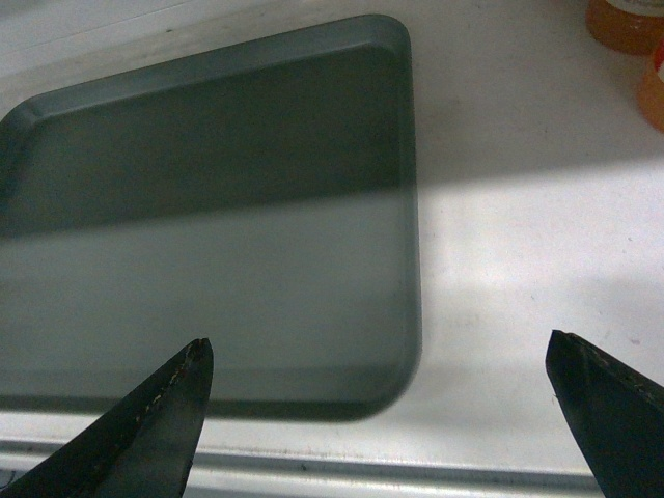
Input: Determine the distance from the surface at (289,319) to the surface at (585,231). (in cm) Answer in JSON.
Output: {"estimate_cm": 14.3}
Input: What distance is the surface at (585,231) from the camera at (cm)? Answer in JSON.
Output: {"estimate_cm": 18.7}
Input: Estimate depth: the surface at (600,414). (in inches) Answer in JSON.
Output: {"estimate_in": 3.3}
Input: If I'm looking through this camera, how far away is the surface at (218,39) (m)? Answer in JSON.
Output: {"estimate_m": 0.335}
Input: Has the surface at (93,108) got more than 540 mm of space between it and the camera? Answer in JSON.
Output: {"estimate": false}
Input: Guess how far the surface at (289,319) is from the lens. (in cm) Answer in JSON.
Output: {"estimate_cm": 20.6}
